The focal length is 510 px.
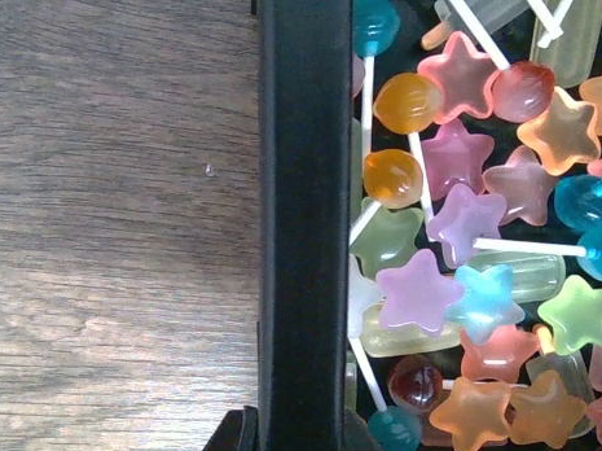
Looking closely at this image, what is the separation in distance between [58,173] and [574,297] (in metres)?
0.137

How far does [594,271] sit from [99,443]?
14.1 cm

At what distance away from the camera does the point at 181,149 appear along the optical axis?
13.0 centimetres

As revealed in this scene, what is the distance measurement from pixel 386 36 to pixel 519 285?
0.072 meters

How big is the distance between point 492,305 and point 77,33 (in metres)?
0.125

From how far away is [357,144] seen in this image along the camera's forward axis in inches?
5.10

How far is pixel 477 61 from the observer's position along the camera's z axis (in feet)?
0.422

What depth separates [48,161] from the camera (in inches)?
4.99

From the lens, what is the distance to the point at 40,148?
0.126 metres

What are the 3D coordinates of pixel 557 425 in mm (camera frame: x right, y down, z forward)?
(70, 55, 136)

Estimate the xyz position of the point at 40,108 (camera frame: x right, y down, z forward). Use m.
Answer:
(-0.065, -0.029, 0.125)

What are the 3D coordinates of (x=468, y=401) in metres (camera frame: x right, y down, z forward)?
(0.045, 0.047, 0.134)

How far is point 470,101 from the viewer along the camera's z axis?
12.9 centimetres

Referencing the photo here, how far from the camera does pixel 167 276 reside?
0.132 metres

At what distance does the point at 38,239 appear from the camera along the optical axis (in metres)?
0.128

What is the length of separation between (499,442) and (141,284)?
105 mm

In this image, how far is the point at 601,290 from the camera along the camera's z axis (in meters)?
0.135

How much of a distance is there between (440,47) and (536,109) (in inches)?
1.12
